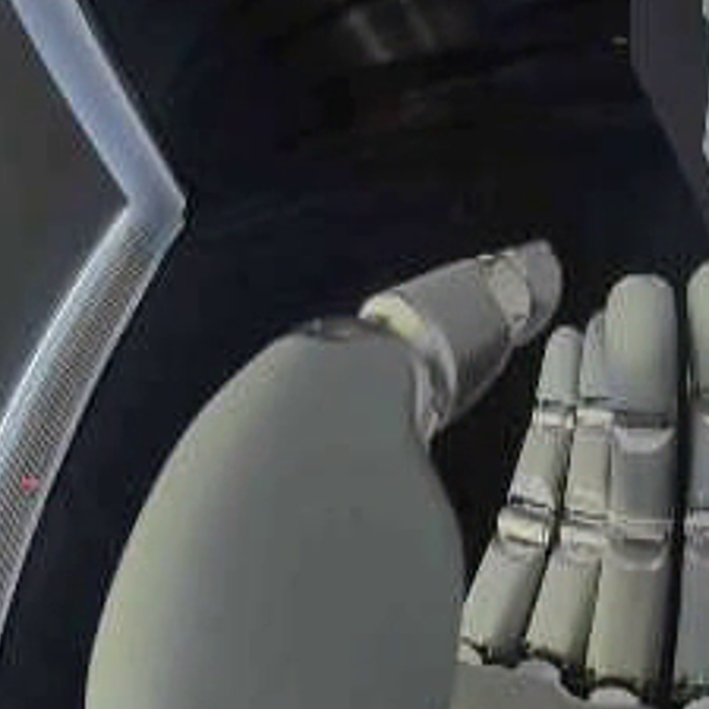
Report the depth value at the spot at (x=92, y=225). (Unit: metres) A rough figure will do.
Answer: About 1.56 m
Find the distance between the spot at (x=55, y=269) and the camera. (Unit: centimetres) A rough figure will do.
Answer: About 143 cm
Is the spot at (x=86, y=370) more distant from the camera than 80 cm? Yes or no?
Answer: Yes
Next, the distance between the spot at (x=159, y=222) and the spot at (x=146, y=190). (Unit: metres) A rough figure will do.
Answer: About 0.13 m
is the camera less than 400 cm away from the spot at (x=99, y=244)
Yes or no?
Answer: Yes
